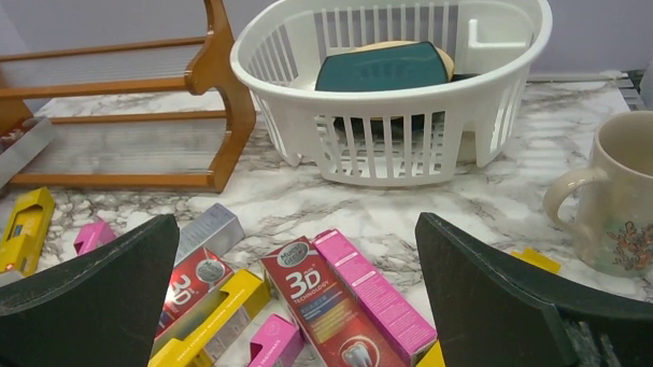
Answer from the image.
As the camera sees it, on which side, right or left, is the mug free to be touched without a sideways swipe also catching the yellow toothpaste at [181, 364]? right
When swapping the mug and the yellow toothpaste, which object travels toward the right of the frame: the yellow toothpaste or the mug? the yellow toothpaste
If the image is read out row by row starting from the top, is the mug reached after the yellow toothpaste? no
